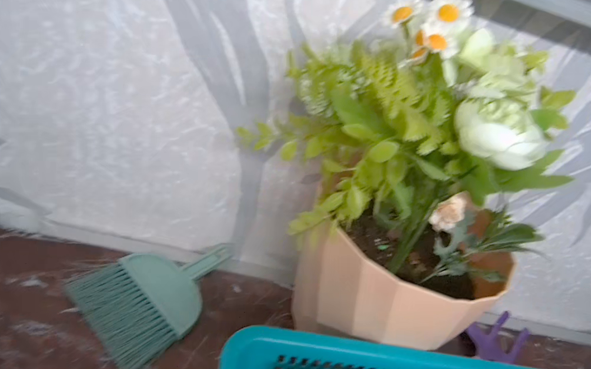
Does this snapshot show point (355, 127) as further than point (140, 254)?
No

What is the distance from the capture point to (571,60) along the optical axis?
16.16 inches

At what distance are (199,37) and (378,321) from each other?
0.299 meters

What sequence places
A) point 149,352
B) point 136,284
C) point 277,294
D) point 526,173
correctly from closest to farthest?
point 526,173, point 149,352, point 136,284, point 277,294

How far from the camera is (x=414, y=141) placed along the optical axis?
0.261 m

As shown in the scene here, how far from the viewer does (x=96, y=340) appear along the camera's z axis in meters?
0.391

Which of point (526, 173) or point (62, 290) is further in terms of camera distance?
point (62, 290)

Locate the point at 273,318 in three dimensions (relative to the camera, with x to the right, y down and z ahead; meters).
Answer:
(-0.027, 0.152, 0.476)

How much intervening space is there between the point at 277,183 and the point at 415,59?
0.275 meters

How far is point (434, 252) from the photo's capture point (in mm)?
436

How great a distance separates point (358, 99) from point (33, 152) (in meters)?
0.379

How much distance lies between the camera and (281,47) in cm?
39.3

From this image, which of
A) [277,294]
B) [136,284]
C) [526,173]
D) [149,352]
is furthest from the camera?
[277,294]

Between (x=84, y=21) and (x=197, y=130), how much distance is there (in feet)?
0.476

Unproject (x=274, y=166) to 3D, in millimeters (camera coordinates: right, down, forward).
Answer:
(-27, -20, 474)

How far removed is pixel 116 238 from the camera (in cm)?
50.3

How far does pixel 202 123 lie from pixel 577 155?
437 millimetres

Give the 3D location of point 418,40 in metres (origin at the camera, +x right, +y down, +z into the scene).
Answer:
(0.069, -0.076, 0.228)

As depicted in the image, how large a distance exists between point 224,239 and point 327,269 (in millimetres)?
213

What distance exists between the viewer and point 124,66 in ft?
1.302

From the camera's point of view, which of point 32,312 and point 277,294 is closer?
point 32,312

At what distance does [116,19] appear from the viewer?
14.61 inches

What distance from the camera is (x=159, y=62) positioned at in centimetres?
39.7
